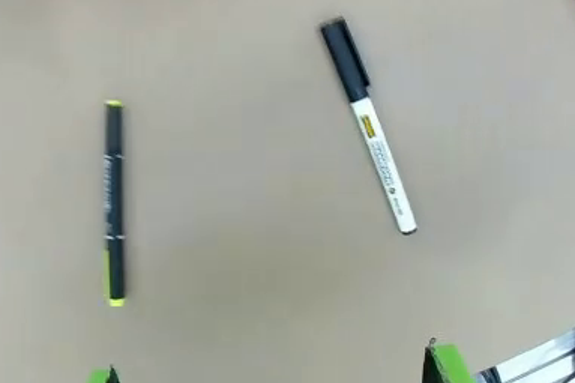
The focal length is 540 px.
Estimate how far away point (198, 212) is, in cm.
34.0
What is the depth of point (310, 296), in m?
0.345
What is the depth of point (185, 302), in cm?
35.3
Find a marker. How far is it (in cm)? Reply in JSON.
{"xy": [343, 51], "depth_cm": 30.4}
